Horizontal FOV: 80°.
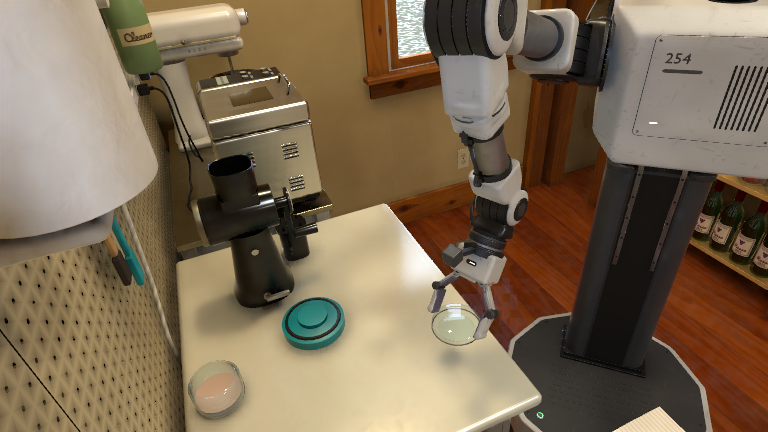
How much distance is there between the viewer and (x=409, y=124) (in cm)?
224.5

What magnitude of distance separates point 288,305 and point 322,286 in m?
0.086

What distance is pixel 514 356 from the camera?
1454 millimetres

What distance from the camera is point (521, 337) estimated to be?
1514 mm

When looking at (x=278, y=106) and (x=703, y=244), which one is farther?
(x=703, y=244)

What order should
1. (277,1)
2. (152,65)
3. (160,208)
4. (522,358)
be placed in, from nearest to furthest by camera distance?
(152,65) → (160,208) → (522,358) → (277,1)

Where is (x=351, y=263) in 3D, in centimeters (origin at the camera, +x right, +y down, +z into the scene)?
(-7.6, 11.2, 108.1)

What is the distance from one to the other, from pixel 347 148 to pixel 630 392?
1480 mm

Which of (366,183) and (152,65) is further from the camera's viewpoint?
(366,183)

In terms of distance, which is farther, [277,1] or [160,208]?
[277,1]

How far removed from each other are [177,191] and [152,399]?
31.45 inches

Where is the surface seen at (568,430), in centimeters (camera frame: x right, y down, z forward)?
(49.9, 58.1, 124.6)

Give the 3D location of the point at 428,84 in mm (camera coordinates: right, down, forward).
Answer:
(208, -615, 2153)

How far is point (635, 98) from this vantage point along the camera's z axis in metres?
0.787

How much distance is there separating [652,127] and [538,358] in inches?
34.60

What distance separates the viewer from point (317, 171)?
1.219 meters

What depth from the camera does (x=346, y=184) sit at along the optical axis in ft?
7.471

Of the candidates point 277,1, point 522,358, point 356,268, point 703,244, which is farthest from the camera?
point 703,244

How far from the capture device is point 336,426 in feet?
2.447

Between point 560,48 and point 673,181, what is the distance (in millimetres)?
491

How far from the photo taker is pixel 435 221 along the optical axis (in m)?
2.526

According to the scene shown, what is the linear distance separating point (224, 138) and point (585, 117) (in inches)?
88.98

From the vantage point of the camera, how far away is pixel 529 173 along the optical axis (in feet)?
8.772
